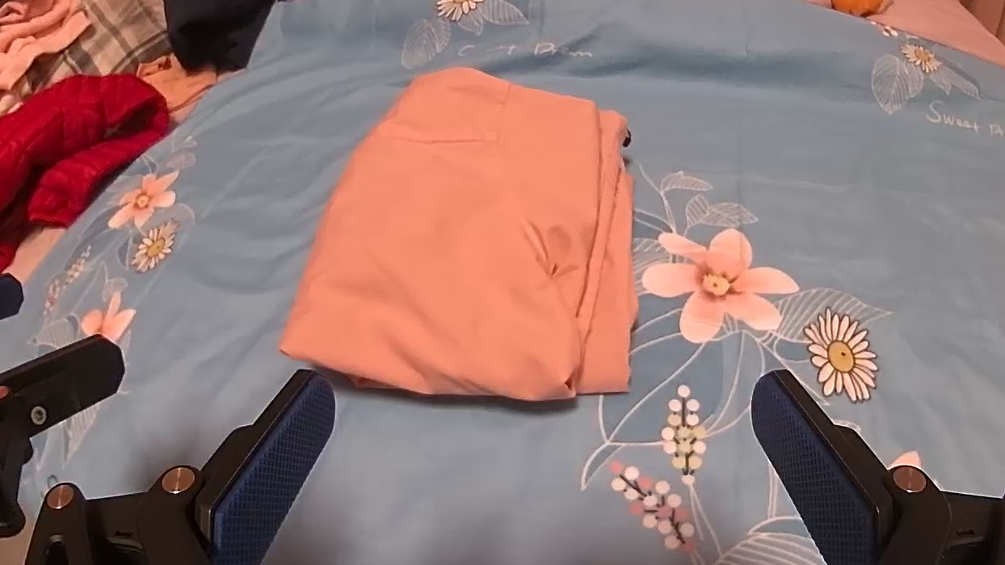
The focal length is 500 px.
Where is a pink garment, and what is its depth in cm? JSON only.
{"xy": [469, 260], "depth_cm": 28.0}
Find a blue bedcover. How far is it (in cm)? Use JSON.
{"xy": [590, 559], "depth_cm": 20.8}
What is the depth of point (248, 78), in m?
0.611
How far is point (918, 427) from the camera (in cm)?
23.7
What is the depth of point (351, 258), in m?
0.275
